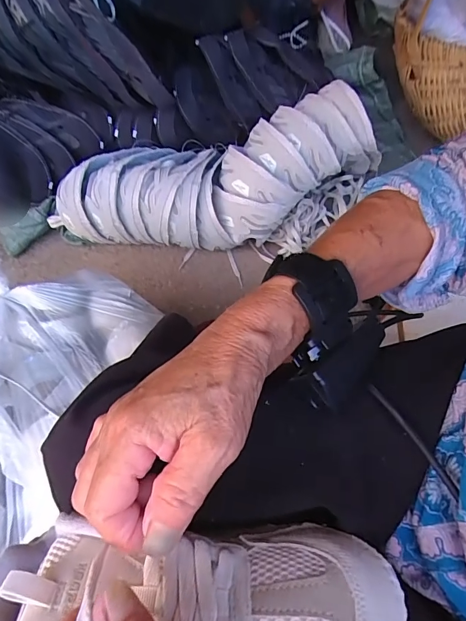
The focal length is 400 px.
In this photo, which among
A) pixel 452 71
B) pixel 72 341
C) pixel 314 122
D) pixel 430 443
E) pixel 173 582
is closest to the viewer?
pixel 173 582

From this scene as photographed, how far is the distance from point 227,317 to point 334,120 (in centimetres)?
51.8

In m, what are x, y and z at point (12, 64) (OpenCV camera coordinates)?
(-0.319, -0.356, 0.578)

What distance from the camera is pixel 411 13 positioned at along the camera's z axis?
73.3cm

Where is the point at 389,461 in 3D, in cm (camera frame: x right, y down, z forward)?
(9.6, 9.3, 24.6)

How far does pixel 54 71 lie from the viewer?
0.593 m

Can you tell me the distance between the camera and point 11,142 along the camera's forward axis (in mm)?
663

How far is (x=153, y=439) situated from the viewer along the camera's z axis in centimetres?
18.4

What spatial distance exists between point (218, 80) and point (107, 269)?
0.371 meters

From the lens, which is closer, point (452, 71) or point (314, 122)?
point (314, 122)

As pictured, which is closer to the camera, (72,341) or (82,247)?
(72,341)

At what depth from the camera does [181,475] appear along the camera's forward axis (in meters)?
0.178

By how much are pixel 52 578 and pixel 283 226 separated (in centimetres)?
58.2

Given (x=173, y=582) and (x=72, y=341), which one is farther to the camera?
(x=72, y=341)

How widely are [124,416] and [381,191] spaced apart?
20.3cm

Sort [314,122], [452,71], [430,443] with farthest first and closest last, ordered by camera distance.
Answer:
[452,71], [314,122], [430,443]

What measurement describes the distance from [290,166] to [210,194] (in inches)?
5.20

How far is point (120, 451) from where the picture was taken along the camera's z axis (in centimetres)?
18.2

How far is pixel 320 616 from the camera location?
0.182 m

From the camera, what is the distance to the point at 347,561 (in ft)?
0.648

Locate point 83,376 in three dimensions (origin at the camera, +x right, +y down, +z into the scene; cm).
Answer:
(-16.1, 7.1, 43.3)

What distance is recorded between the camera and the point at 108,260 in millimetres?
702

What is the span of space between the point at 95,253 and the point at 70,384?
34.1 centimetres
